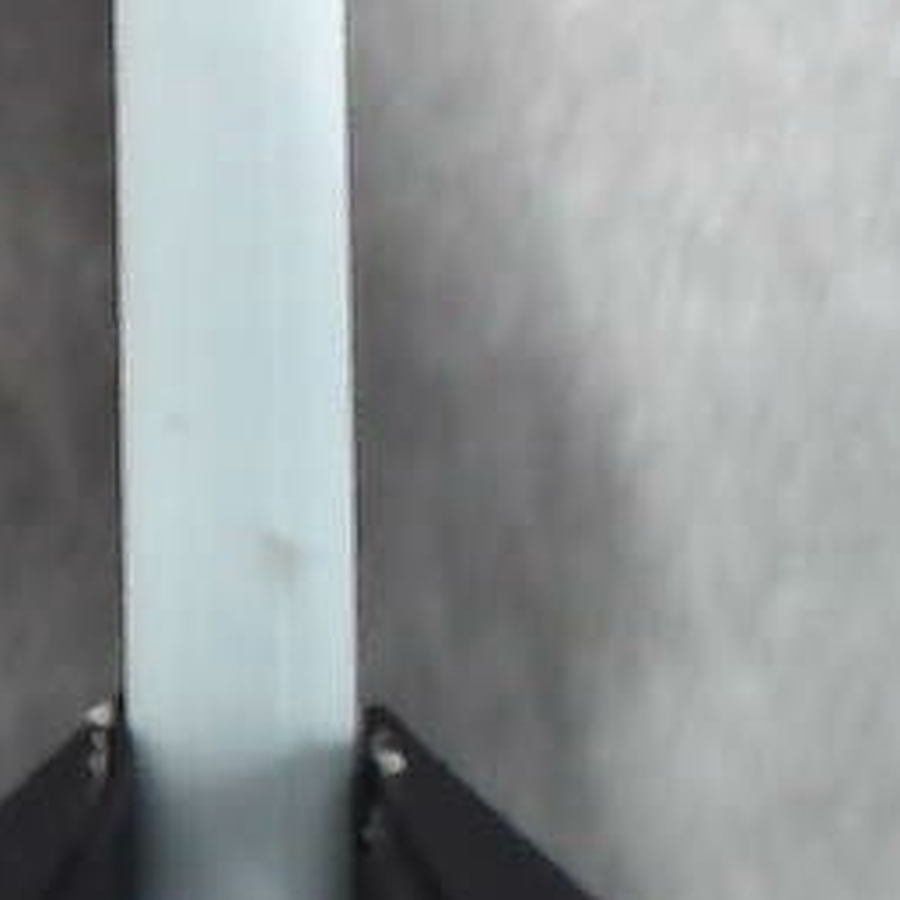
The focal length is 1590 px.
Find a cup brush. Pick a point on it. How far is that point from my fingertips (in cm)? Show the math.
Where the fingertips would meet: pixel (242, 764), depth ≈ 13.3 cm
Cup brush: pixel (232, 299), depth ≈ 11.7 cm
Forward = object depth − fingertip depth = 11.7 − 13.3 = -1.6 cm
Right of the fingertips ≈ -0.1 cm
Down from the fingertips ≈ -3.8 cm
Total distance = √(forward² + right² + down²) = √((-1.6)² + (-0.1)² + (-3.8)²) = 4.1 cm
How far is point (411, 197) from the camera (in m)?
0.15
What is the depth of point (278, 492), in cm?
11.7
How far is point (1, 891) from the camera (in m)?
0.10
